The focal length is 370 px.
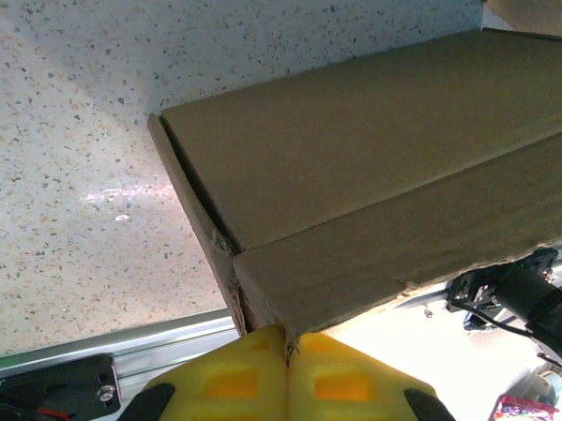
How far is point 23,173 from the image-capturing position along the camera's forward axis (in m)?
0.226

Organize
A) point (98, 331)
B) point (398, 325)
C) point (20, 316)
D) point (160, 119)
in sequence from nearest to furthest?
1. point (160, 119)
2. point (20, 316)
3. point (98, 331)
4. point (398, 325)

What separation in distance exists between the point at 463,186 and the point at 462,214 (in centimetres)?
1.6

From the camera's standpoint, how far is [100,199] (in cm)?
25.2

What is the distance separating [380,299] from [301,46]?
21.2 centimetres

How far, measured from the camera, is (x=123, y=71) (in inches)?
8.69

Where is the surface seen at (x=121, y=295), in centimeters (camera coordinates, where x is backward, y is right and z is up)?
(-29.5, -13.0, -6.9)

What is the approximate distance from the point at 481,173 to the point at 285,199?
0.074 meters

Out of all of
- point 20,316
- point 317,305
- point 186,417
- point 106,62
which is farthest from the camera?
point 20,316

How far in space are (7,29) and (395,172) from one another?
0.212 meters

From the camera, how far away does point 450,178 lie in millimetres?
134

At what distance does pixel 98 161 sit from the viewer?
0.240m

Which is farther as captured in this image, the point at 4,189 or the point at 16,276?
the point at 16,276

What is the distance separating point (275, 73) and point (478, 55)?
137 millimetres

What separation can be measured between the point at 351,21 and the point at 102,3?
16.3cm

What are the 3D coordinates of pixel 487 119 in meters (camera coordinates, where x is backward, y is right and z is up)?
(-0.166, 0.095, 0.042)

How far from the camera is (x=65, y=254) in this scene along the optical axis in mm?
261

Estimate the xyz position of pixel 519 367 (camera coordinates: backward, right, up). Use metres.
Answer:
(-0.728, 0.480, -0.316)

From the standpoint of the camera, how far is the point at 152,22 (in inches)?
8.44

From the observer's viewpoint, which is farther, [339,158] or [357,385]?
[339,158]

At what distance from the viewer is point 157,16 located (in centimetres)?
21.4

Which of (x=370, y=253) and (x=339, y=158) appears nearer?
(x=370, y=253)

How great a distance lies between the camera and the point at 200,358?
0.234ft
